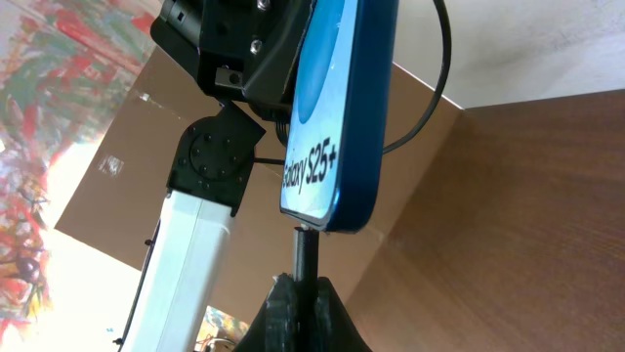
Could you work out the distance between point 623,158 and point 431,125 in inches? Tell me briefly.
=> Approximately 19.2 inches.
How far from the camera would you say point 99,335 is in inches? Tell me briefly.
=> 85.7 inches or so.
Give me the range from the camera to point 437,173. Use inches. Tell me briefly.
=> Estimated at 32.6 inches.
From this vantage point, how far off is point 431,125 in inches? Tell me briefly.
=> About 35.3 inches from the camera.
Which one is deeper in the image, point 58,68 or point 623,158? Answer in a sentence.
=> That's point 58,68.
Which of these two is further from the camera: point 264,34, point 235,273? Answer in a sentence.
=> Point 235,273 sits farther back.
What's the distance between point 99,335 and point 264,34 in inches? Tell me briefly.
=> About 108.4 inches apart.
